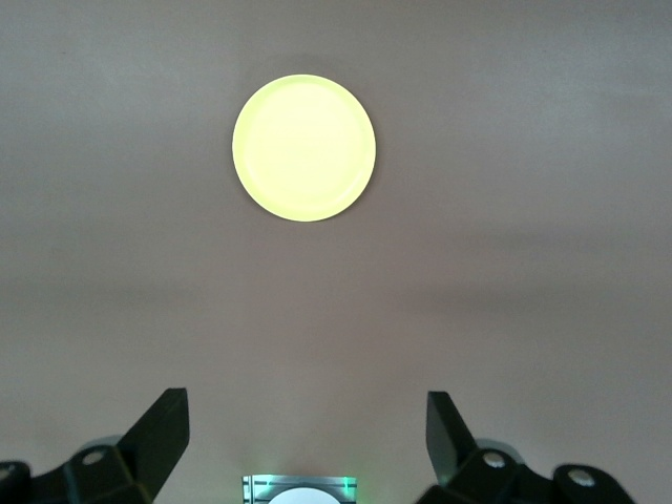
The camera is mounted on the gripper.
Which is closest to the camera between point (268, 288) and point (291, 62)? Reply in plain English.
Point (291, 62), it seems.
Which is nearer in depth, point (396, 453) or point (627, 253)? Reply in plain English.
That's point (627, 253).
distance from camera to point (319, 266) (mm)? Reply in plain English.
It's about 589 mm away.
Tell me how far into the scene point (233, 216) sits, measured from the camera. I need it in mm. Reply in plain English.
Roughly 570 mm from the viewpoint.
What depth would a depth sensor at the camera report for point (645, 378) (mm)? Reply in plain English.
Its depth is about 639 mm.
